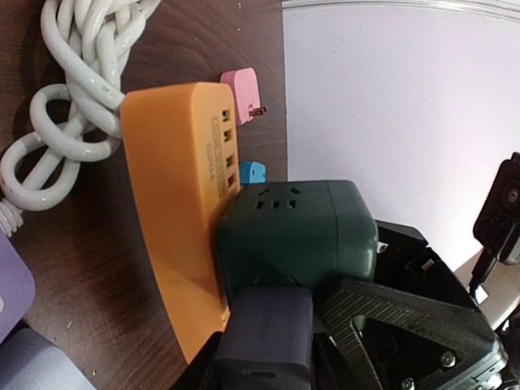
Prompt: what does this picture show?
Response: a black gripper is at a dark green adapter-like block beside an orange power strip or block, on a dark wooden surface with a bundled white cord nearby.

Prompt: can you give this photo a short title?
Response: gripper with colorful plugs and adapters

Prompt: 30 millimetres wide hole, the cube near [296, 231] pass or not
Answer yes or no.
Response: no

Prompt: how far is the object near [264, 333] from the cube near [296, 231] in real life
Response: About 34 millimetres apart.

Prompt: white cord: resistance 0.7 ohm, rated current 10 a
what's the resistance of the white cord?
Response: 0.7 ohm

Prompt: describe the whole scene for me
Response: a black gripper reaches in from the lower right towards a dark green block with slots, which sits against a long orange piece with a row of square holes. a knotted white cord lies at the upper left, with a small pink plug and a bit of something blue further back. it's all on a dark wood-look surface, with a plain pale panel or surface to the right and purple and greyish objects at the lower left.

